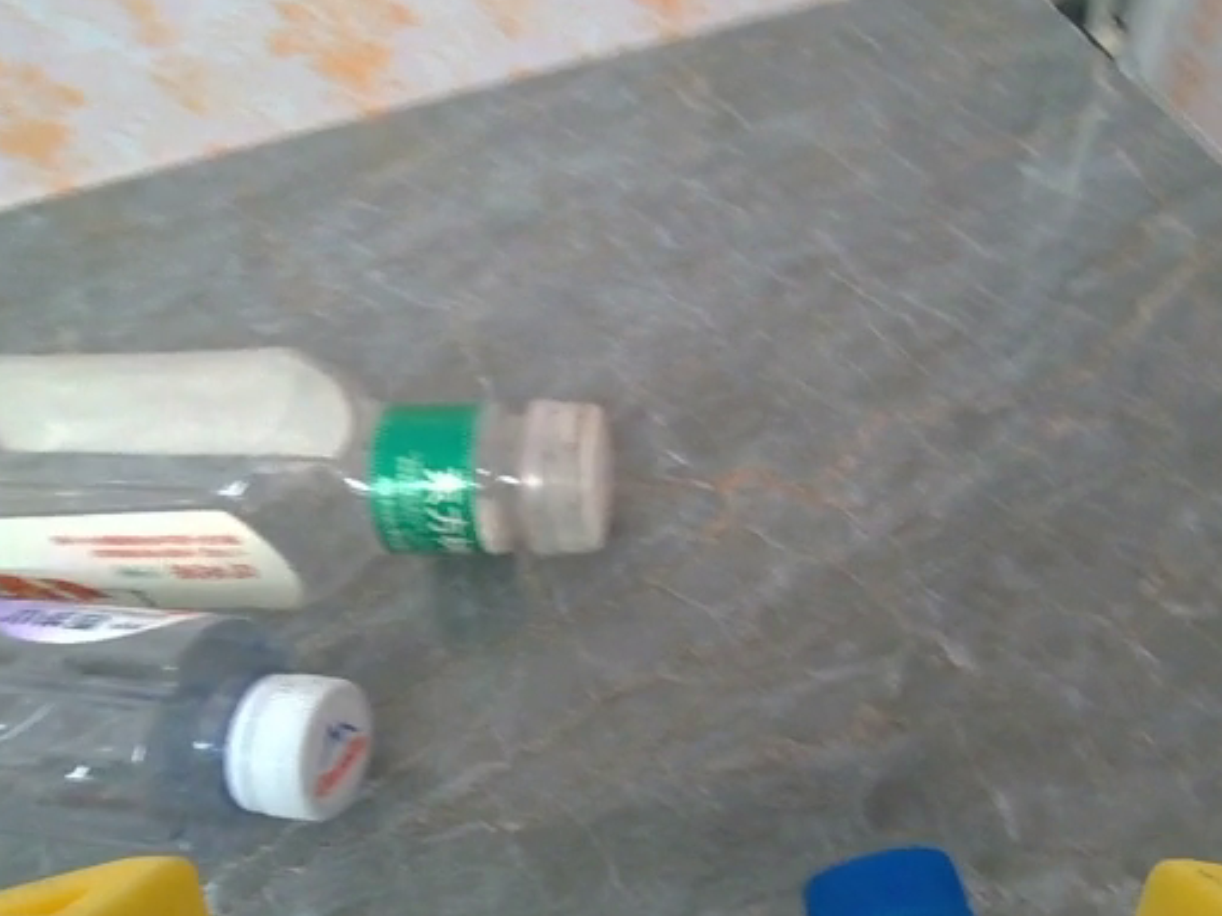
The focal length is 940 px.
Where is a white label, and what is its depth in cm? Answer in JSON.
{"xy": [118, 558], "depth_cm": 22.9}
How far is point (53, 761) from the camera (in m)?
0.21
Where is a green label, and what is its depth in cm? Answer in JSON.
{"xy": [426, 441], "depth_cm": 23.5}
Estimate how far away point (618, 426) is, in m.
0.29
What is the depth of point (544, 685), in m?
0.25
